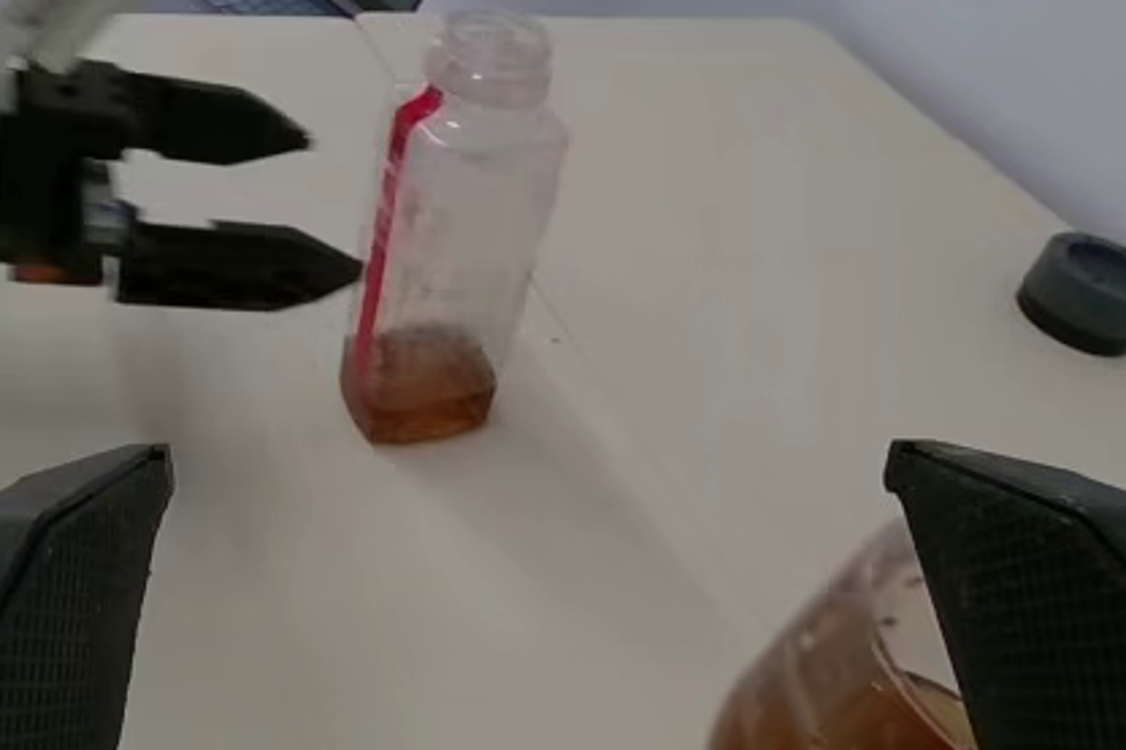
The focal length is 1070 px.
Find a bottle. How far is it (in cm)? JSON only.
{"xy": [477, 139], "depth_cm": 32.6}
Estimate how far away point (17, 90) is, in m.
0.281
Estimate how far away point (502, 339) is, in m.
0.389
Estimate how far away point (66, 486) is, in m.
0.083
